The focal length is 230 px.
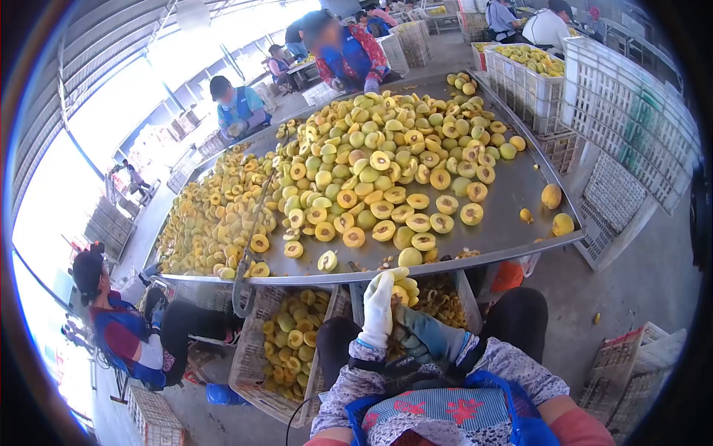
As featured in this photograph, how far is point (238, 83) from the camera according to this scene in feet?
22.498

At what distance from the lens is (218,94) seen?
4.021ft

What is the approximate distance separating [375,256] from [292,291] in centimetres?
48.5

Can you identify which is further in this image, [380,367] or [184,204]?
[184,204]

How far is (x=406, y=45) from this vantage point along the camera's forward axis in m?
1.730

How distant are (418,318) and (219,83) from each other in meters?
1.797

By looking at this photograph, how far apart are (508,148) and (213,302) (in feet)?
4.959

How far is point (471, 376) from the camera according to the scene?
0.932ft

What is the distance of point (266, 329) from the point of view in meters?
0.748

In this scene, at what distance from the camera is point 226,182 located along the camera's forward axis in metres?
1.006

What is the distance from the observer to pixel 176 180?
167.4 cm

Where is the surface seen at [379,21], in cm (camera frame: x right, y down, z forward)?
(20.8, -207.7, 181.0)

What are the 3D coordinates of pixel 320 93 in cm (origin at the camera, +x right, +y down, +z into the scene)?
(-36.8, -112.2, 189.1)

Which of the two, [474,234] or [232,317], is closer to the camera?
[474,234]

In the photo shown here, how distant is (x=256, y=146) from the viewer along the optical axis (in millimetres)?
1321

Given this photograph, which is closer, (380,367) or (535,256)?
(380,367)

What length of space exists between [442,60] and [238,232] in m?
2.358

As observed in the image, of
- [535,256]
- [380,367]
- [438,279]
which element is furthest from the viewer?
[438,279]

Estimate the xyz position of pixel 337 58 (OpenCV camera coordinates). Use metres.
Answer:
(-0.139, -0.937, 1.145)

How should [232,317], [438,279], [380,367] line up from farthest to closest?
[232,317] → [438,279] → [380,367]

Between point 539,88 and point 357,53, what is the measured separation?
3.163 ft

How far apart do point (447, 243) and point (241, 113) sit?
1.575 meters

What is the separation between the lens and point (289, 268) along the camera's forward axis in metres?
0.664
